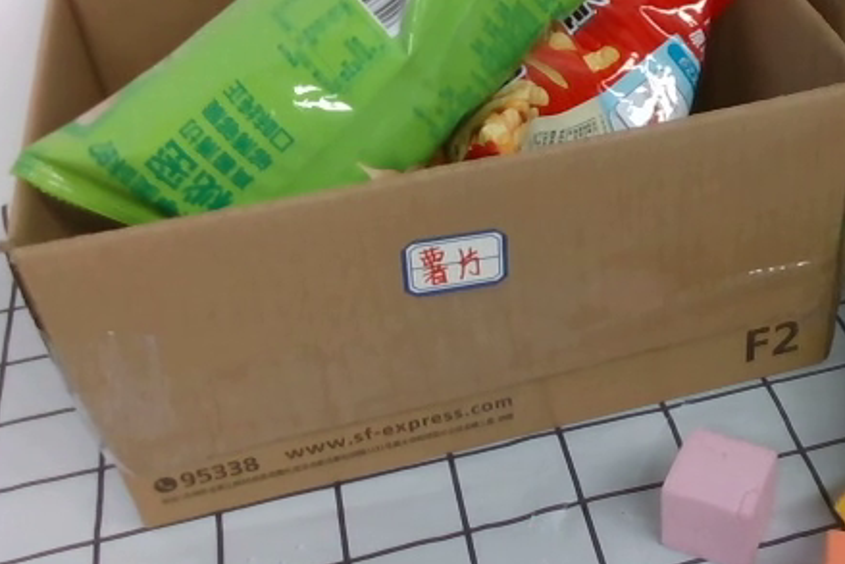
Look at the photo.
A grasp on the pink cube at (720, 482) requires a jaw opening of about 4 cm.
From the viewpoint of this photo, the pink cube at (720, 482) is 44 cm away.
